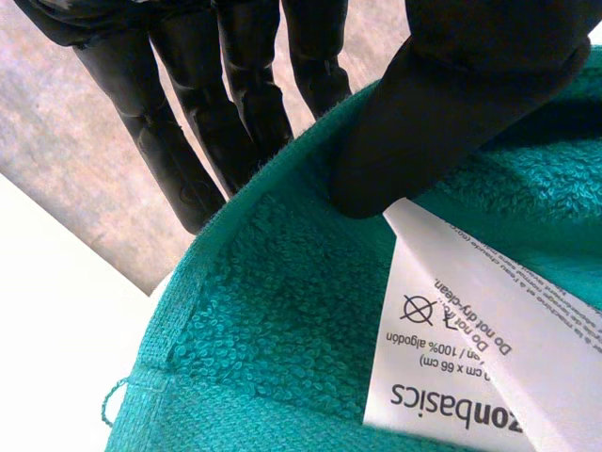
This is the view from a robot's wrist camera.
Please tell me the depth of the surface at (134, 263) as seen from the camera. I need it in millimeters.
695mm
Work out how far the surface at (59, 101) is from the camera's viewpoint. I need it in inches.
22.9in
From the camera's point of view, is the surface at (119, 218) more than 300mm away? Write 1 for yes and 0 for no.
1
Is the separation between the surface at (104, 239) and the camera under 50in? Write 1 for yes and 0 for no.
1
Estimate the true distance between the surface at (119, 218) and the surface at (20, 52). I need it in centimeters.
28.7cm
